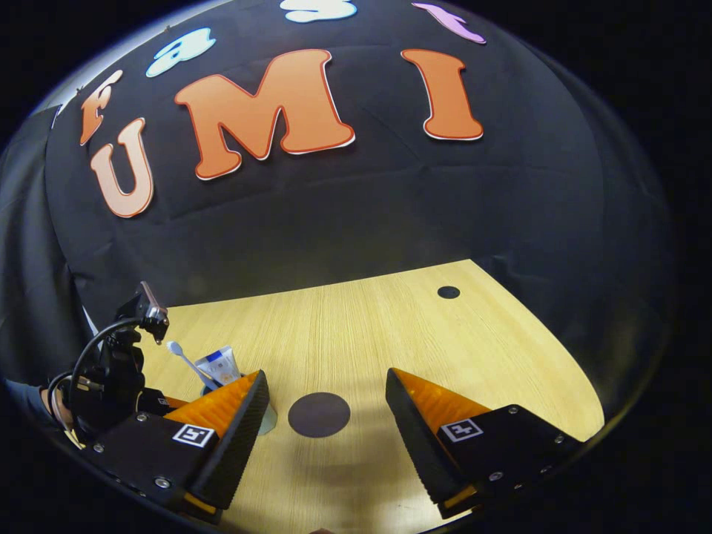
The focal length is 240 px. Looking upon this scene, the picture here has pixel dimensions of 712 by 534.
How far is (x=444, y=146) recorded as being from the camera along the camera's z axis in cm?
41.9

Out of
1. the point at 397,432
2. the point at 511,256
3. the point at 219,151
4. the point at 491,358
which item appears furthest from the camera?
the point at 511,256

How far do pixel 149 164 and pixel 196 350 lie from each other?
539mm

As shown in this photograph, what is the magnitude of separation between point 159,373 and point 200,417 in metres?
0.525

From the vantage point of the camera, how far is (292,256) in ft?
1.904

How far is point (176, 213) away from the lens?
0.472 m

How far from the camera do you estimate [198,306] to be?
65.9 cm

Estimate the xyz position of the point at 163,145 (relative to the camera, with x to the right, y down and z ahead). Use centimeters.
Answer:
(-40.6, -33.5, 35.7)

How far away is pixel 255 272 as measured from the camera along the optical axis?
1.980 feet

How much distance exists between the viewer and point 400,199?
500 millimetres

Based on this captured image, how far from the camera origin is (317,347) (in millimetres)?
432

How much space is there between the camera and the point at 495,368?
30.8cm

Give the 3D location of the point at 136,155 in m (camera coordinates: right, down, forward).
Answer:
(-0.508, -0.343, 0.351)

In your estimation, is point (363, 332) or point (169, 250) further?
point (169, 250)

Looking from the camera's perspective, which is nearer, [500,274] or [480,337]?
[480,337]

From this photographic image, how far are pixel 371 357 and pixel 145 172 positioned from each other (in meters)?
0.694

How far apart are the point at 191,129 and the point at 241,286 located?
1.622 ft

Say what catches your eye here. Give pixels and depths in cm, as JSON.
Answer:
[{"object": "coaster", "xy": [319, 414], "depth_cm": 28.8}]
